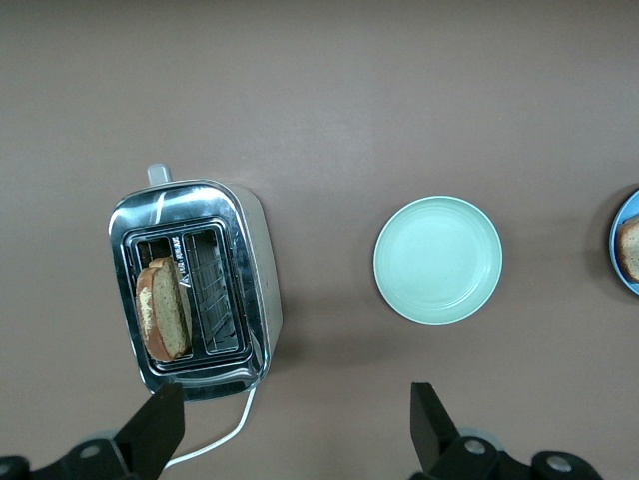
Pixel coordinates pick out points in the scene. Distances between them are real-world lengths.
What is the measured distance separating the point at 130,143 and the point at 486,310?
61.8 centimetres

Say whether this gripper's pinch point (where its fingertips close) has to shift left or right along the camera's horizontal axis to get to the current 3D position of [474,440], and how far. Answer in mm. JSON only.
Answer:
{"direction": "right", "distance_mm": 52}

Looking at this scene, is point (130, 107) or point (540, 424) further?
point (540, 424)

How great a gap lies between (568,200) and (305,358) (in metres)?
0.49

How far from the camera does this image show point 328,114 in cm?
58.9

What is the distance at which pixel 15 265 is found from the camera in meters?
0.60

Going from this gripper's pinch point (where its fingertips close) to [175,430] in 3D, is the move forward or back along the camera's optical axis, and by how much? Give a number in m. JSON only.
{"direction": "back", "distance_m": 0.022}

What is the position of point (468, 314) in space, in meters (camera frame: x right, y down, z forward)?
(0.228, 0.109, 0.601)

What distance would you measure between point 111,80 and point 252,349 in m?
0.46

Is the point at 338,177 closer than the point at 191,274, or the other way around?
the point at 191,274

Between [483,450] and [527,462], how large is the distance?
698mm

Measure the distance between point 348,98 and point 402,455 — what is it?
586 mm

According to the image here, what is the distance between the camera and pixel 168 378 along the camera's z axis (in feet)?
1.42

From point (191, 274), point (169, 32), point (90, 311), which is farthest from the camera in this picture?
point (90, 311)

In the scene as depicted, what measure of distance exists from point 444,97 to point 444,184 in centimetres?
13.2

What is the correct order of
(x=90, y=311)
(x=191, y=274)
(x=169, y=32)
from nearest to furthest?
(x=191, y=274) < (x=169, y=32) < (x=90, y=311)

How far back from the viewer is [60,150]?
0.59 metres

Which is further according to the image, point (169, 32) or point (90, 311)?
point (90, 311)

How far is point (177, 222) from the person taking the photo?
0.42 metres

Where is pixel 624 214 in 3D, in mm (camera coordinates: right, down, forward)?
(468, -46, 595)

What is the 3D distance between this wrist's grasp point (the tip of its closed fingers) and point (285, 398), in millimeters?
508

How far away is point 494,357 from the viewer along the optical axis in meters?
0.63

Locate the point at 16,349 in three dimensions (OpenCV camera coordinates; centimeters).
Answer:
(-49.3, 16.9, 61.8)

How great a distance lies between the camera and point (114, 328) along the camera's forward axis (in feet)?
2.02

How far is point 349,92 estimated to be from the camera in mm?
585

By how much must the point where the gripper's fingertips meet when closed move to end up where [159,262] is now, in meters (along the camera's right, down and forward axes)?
(-0.167, -0.043, 0.255)

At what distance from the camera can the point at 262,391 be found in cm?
63.1
